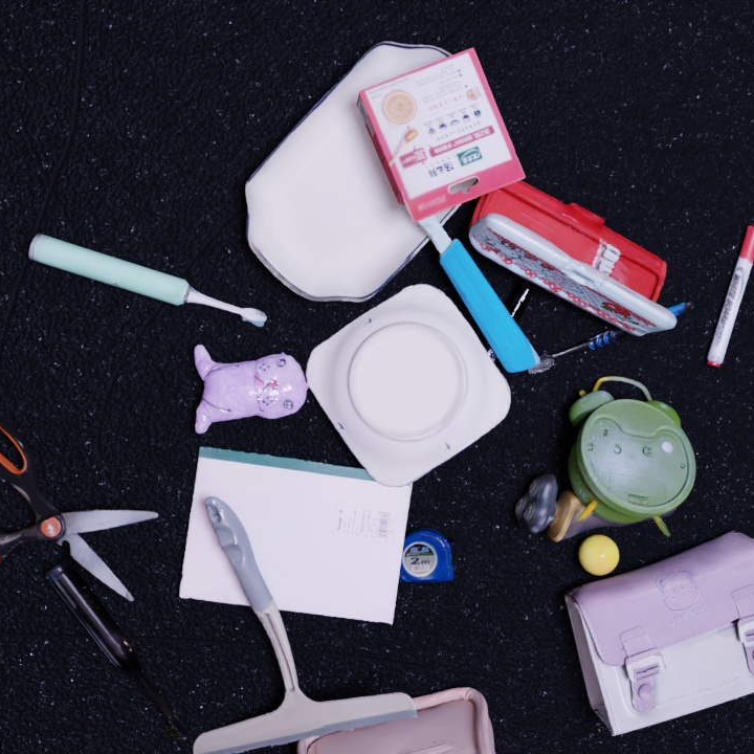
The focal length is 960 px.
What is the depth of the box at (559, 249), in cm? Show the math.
Edge pixels: (474, 211), (676, 318)
Real size across the view ≈ 21.3 cm
Size in the image = √((676 - 474)² + (318 - 211)²) = 229 px
Depth = focal length × real size / size in the image = 960 × 21.3 / 229 = 89.3 cm
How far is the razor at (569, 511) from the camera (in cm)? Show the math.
Edge pixels: (539, 475), (617, 526)
Real size across the view ≈ 9.3 cm
Size in the image = √((617 - 539)² + (526 - 475)²) = 93 px
Depth = focal length × real size / size in the image = 960 × 9.3 / 93 = 96.0 cm
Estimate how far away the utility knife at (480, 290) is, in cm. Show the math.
Edge pixels: (424, 218), (527, 370)
Real size across the view ≈ 17.4 cm
Size in the image = √((527 - 424)² + (370 - 218)²) = 184 px
Depth = focal length × real size / size in the image = 960 × 17.4 / 184 = 90.8 cm
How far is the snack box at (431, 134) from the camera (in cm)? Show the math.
Edge pixels: (414, 71), (466, 202)
Real size across the view ≈ 12.8 cm
Size in the image = √((466 - 414)² + (202 - 71)²) = 141 px
Depth = focal length × real size / size in the image = 960 × 12.8 / 141 = 87.1 cm
